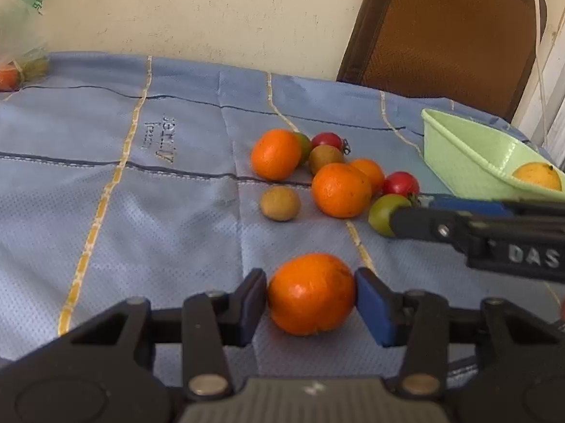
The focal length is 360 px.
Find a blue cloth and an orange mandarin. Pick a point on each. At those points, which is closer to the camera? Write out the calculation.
Blue cloth: pixel (64, 176), depth ≈ 19.1 cm
Orange mandarin: pixel (311, 294), depth ≈ 13.1 cm
Comparison: 13.1 < 19.1
Closer to the camera: orange mandarin
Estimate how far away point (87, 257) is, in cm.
15.0
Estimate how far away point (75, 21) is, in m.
0.344
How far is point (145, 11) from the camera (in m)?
0.374
